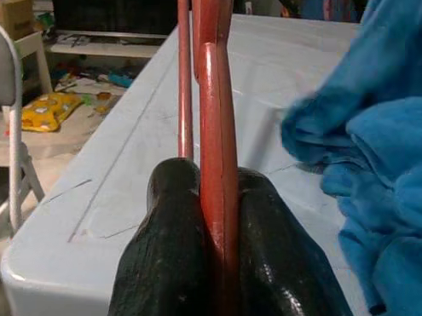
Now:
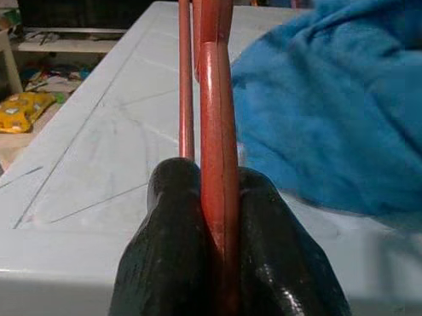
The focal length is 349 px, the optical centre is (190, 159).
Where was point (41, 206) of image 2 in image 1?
[93, 220]
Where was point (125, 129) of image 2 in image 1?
[170, 144]
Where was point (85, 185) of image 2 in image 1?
[135, 200]
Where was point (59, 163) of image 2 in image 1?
[107, 176]
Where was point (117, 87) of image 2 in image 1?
[159, 99]
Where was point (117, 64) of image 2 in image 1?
[157, 75]
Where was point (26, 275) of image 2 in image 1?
[83, 291]
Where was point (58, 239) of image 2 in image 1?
[111, 256]
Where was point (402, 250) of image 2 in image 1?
out of view
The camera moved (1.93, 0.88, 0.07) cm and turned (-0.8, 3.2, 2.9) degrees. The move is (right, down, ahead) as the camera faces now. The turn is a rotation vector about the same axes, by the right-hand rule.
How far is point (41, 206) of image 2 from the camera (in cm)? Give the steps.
In image 1: (93, 220)
Lens distortion: small
Without the rotation = (93, 220) rotated by (0.8, -3.2, -2.9) degrees = (75, 221)
Parallax in x = 75 - 41 = 34 px
Pixels from centre = 75 - 190 = -115 px
Depth = (focal length * move right - pixels from centre * move ahead) / parallax = (349 * 1.93 - (-115) * 0.07) / 34 = (673.57 - (-8.05)) / 34 = 681.62 / 34 = 20.0 cm
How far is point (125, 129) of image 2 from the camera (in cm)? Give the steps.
In image 1: (170, 144)
Lens distortion: small
Without the rotation = (170, 144) rotated by (0.8, -3.2, -2.9) degrees = (149, 141)
Parallax in x = 149 - 125 = 24 px
Pixels from centre = 149 - 190 = -41 px
Depth = (focal length * move right - pixels from centre * move ahead) / parallax = (349 * 1.93 - (-41) * 0.07) / 24 = (673.57 - (-2.87)) / 24 = 676.44 / 24 = 28.2 cm
